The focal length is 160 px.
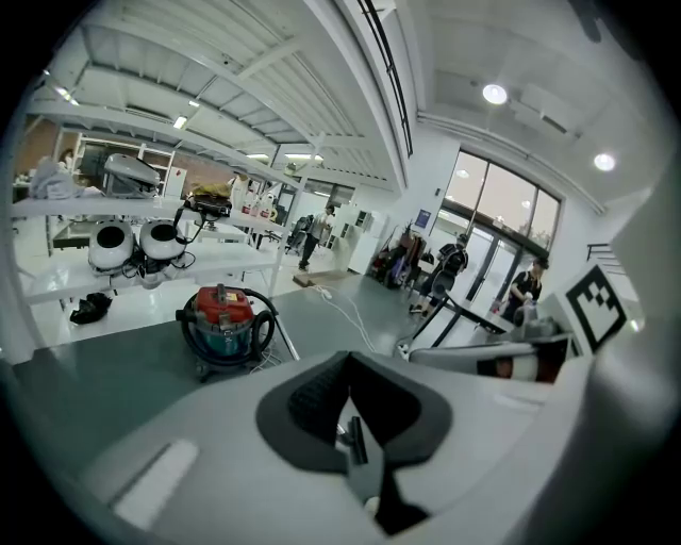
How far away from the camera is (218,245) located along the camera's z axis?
1.336 metres

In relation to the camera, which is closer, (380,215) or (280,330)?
(280,330)

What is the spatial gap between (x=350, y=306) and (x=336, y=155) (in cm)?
373.5

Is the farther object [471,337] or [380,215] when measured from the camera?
[380,215]

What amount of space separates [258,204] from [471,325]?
4.798m

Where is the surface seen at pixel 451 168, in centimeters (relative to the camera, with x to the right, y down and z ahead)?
(293.9, -286.2, 345.4)

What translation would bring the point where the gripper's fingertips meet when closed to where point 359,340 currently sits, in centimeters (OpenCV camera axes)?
(13.0, 58.7, 133.6)

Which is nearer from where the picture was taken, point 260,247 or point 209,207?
point 209,207

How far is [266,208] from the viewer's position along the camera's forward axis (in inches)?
48.76

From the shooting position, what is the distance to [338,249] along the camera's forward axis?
14.539ft

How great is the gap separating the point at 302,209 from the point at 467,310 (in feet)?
19.633

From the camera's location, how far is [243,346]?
0.738 meters

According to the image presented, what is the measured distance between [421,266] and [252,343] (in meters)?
3.429

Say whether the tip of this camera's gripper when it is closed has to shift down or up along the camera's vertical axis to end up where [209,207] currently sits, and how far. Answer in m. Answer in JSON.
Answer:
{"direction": "up", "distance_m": 0.441}

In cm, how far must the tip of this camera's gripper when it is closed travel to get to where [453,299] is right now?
143.4

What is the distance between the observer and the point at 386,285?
3.739 m

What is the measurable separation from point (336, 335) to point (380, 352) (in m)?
0.431

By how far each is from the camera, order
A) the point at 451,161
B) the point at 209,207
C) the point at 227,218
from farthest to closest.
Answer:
the point at 451,161 → the point at 227,218 → the point at 209,207

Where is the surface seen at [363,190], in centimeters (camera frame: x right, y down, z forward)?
(56.4, -248.7, 447.3)

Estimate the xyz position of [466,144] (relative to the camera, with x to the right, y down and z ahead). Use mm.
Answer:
(3327, -3513, 3012)

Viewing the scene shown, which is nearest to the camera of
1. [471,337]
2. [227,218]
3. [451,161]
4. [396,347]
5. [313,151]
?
[227,218]

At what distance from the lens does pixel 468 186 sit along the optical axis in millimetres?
3479

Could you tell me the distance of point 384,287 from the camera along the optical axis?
11.989ft

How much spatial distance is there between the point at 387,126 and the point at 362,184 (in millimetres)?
2759

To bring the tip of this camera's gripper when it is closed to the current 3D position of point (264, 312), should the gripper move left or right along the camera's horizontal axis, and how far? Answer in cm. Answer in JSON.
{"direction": "left", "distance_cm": 45.9}

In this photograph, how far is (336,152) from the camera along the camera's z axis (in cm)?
335.3

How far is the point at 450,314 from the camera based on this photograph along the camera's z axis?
338.2 cm
